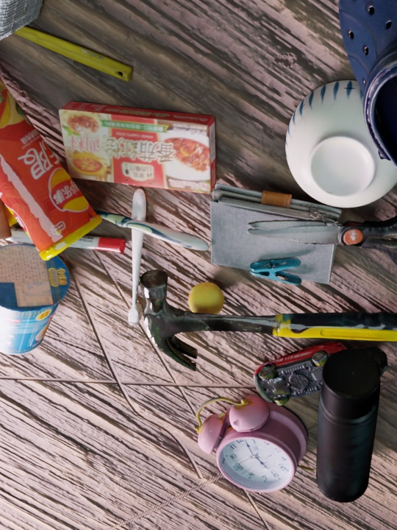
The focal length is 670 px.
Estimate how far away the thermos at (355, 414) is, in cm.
76.9
